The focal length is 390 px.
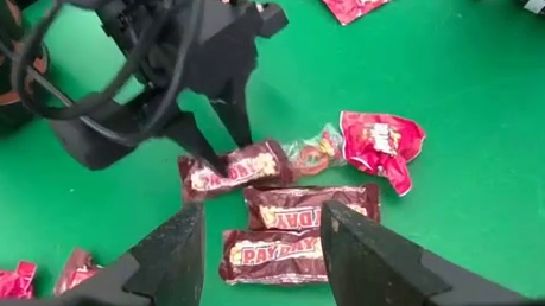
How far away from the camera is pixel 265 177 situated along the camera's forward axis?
0.301 metres

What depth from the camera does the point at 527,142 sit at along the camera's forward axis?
1.044 ft

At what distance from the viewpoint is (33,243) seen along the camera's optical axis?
1.072 ft

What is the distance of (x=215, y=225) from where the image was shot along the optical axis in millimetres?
316

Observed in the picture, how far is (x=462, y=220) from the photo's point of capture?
297mm

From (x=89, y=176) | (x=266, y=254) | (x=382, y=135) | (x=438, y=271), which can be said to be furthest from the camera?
(x=89, y=176)

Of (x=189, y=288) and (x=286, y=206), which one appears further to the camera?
(x=286, y=206)

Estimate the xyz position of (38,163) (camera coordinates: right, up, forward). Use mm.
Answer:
(-236, -10, 366)

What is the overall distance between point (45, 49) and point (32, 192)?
0.160 metres

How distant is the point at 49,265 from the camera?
1.037ft

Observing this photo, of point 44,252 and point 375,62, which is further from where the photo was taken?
point 375,62

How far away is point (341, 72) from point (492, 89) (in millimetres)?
124

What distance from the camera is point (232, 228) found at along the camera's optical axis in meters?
0.313

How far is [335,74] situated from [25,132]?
325 mm

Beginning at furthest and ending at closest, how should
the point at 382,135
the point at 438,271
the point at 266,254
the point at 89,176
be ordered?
1. the point at 89,176
2. the point at 382,135
3. the point at 266,254
4. the point at 438,271

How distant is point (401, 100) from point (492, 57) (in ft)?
0.288

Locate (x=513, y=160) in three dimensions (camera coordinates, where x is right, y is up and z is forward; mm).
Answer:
(182, -6, 313)

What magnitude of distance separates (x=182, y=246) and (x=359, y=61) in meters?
0.333

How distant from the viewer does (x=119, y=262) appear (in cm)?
6.6

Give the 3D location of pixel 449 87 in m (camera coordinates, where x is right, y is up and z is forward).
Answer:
(0.151, 0.057, 0.349)

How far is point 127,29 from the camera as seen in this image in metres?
0.234

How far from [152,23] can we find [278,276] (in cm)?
18.8

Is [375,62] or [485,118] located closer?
[485,118]
